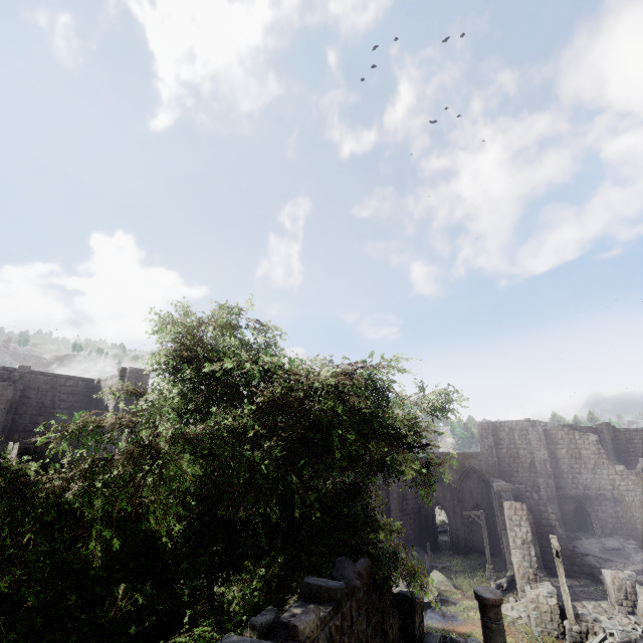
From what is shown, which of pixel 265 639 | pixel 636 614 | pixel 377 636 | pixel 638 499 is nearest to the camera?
pixel 265 639

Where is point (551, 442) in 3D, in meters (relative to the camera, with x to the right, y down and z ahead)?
(25.04, 13.20, 35.06)

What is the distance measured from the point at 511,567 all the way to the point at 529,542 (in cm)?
614

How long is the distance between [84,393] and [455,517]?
37849 millimetres

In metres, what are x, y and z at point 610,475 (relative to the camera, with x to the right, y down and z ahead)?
(29.11, 15.54, 32.41)

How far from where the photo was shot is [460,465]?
37062 mm

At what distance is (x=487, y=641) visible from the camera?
7.12 metres

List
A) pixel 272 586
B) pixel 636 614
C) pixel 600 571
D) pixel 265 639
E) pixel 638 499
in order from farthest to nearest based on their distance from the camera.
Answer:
pixel 638 499
pixel 600 571
pixel 636 614
pixel 272 586
pixel 265 639

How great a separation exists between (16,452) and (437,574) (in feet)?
87.1

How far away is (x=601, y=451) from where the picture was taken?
109 feet

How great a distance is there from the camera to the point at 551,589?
16906 millimetres

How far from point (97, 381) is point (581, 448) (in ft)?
149

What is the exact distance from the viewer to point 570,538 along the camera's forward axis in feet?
91.5

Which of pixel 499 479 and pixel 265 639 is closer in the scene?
pixel 265 639

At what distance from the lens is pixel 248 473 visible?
621 centimetres

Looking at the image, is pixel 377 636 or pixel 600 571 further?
pixel 600 571

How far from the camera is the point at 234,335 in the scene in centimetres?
1043

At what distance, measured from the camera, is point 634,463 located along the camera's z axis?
38844mm

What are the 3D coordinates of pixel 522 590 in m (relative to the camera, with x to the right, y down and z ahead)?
(12.98, 17.32, 20.72)

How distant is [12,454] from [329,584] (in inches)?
504

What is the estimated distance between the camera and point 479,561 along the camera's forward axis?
30.2 m

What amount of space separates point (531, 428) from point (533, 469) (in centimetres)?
427

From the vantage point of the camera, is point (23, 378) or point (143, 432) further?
point (23, 378)
